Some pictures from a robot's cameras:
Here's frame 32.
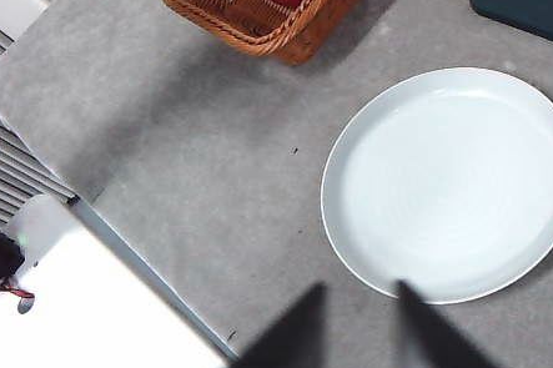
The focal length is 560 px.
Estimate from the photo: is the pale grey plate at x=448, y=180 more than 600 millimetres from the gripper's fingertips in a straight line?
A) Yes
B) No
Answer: B)
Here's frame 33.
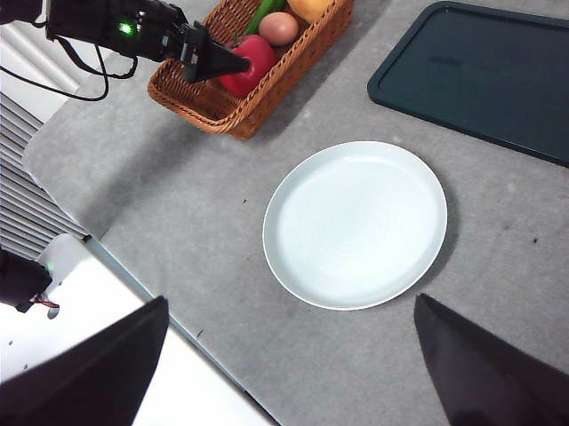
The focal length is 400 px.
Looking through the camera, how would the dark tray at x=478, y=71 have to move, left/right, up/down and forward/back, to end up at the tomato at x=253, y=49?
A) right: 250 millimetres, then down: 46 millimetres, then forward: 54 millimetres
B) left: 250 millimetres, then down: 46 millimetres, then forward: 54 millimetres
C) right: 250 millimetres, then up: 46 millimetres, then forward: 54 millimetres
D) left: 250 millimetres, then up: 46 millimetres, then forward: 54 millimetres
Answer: D)
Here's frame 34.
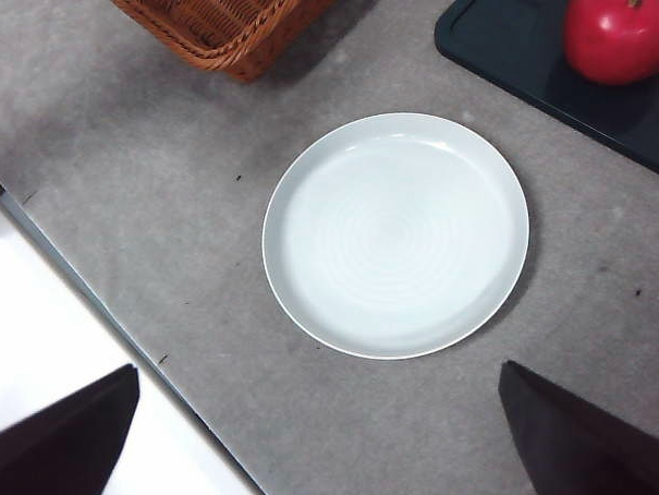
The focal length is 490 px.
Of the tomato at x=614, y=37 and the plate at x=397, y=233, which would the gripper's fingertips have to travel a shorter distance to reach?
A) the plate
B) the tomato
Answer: A)
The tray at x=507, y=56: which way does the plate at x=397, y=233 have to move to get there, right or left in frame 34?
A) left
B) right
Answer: B)
